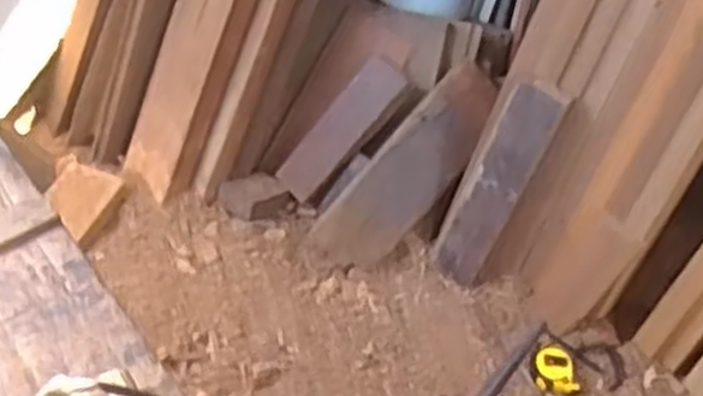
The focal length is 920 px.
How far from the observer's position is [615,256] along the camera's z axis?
4.468 ft

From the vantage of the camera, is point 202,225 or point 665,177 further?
point 202,225

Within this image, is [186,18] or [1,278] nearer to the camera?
[1,278]

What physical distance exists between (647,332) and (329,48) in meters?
0.687

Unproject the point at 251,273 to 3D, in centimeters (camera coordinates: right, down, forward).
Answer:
(-16.0, 12.2, 147.7)

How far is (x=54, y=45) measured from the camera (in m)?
1.615

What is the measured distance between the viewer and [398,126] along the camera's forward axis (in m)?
1.505

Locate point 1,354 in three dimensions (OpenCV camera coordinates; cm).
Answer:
(-28.7, 12.8, 74.8)

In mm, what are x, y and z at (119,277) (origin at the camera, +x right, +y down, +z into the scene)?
(-366, 125, 1447)

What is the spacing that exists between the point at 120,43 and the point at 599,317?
89.6 cm

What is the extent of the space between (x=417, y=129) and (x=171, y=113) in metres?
0.403

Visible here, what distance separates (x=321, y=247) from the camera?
1.488m

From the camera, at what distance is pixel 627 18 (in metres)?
1.235

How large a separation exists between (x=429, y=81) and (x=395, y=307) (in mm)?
366

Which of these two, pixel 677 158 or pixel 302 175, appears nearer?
pixel 677 158

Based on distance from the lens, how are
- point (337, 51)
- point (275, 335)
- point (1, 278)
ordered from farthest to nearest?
point (337, 51)
point (275, 335)
point (1, 278)

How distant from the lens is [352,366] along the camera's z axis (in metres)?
1.395

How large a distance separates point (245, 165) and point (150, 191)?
166mm

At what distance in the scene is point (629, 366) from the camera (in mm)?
1436

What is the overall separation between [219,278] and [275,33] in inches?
15.54

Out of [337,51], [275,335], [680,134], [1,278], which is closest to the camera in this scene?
[1,278]

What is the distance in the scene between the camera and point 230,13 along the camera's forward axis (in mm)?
1416

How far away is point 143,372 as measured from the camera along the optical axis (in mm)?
739
